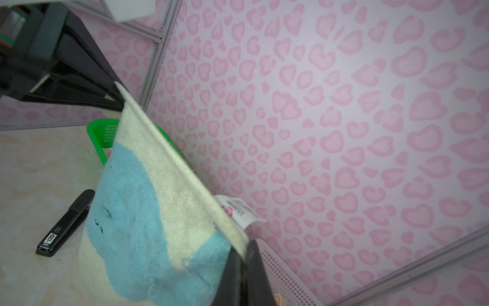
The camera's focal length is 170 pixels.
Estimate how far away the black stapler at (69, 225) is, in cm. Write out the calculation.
Actual size ≈ 4.9 cm
Endpoints: (60, 218), (75, 230)
Size in pixels = √((75 - 60)² + (230 - 218)²) = 19 px
Distance = focal length · actual size / size in pixels = 170 · 4.9 / 19 = 43.8 cm
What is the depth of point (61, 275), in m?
0.384
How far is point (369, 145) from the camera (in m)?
0.513
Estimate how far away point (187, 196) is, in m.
0.124
